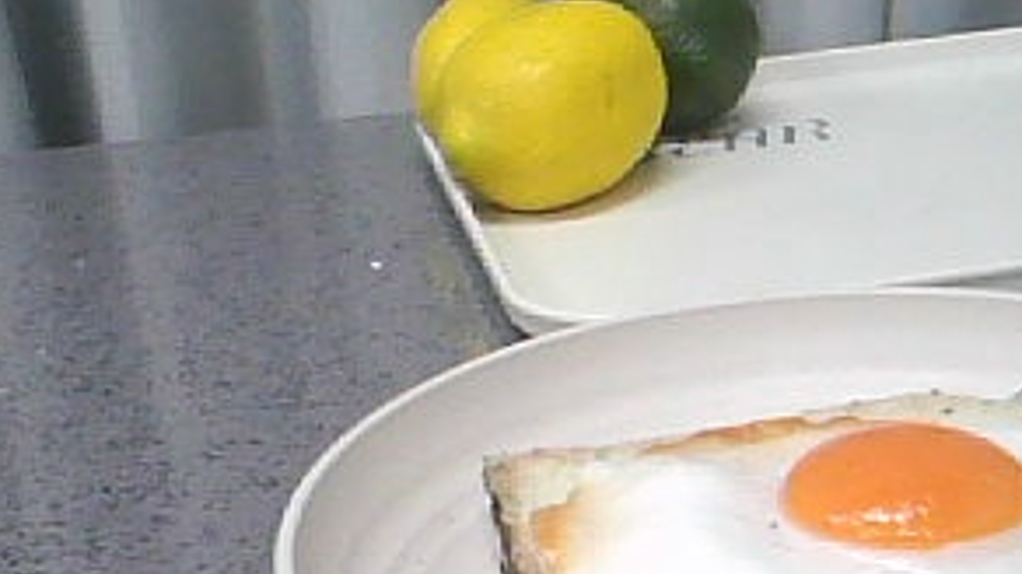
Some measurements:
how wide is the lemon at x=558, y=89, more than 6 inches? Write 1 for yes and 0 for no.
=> 0
